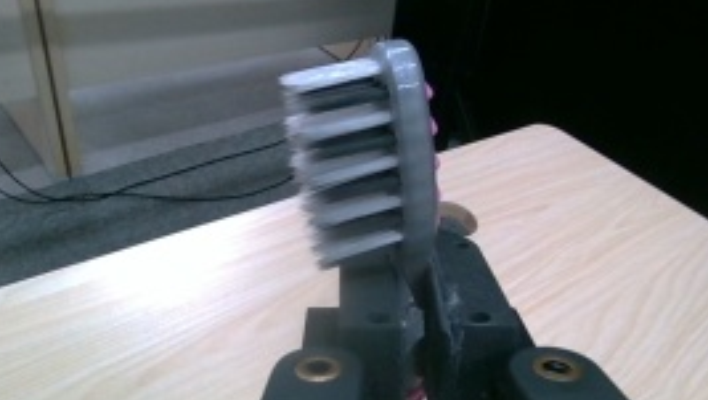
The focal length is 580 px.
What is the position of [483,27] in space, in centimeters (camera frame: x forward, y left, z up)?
(148.7, -32.7, 43.3)

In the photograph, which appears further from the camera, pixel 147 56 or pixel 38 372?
pixel 147 56

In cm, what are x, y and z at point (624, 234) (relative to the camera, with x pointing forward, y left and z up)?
(53.2, -25.0, -3.2)

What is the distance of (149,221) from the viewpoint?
4.582ft

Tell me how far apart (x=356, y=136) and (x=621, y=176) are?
602mm

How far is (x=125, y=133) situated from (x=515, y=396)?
1.705 metres

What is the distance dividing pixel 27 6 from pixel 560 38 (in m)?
1.131

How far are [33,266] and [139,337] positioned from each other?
1024 mm

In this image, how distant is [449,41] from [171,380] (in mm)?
1316

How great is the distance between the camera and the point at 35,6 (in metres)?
1.202

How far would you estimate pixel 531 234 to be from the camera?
0.506 m

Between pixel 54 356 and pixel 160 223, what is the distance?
110.3cm

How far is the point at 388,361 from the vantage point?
0.077 metres

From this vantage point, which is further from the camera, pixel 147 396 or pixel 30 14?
pixel 30 14

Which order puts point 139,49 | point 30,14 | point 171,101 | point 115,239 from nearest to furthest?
1. point 30,14
2. point 115,239
3. point 139,49
4. point 171,101

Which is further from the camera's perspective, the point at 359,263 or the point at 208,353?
the point at 208,353

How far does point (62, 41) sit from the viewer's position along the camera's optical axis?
4.185 ft

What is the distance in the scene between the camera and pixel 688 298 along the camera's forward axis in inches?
18.61

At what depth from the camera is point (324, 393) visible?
66 millimetres

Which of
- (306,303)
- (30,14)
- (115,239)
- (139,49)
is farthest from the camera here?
(139,49)

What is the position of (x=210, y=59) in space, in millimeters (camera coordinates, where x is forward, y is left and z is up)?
(1559, 382, 372)

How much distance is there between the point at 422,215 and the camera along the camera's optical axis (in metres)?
0.087

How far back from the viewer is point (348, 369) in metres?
0.071
